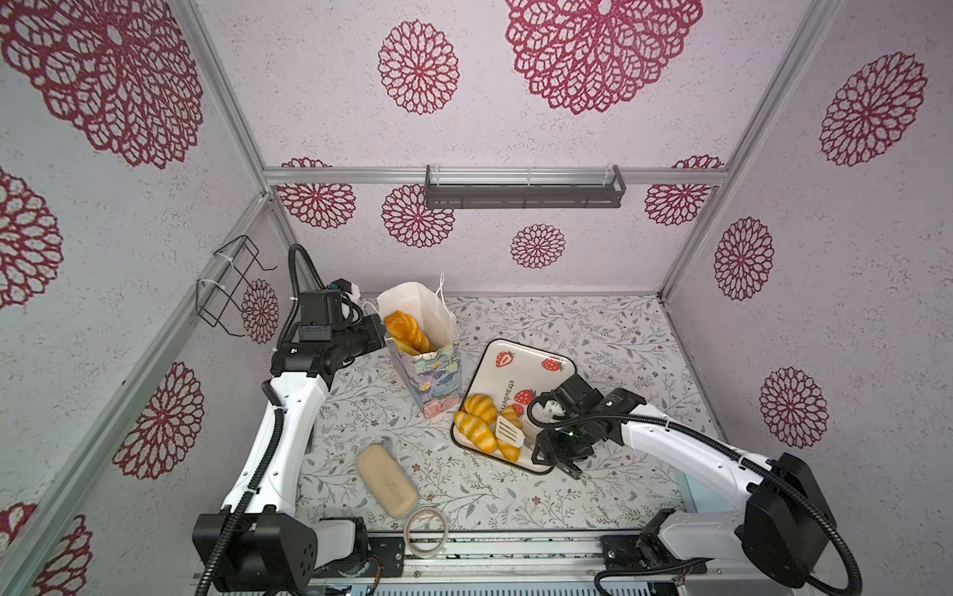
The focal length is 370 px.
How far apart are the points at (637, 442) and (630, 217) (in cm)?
73.9
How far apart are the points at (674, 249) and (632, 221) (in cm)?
19.2
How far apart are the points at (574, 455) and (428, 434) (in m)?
0.376
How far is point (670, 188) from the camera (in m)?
0.998
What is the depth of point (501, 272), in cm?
123.3
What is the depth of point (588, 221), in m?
1.080
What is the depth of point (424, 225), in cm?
108.6
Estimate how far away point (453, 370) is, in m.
0.863
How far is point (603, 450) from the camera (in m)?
0.904
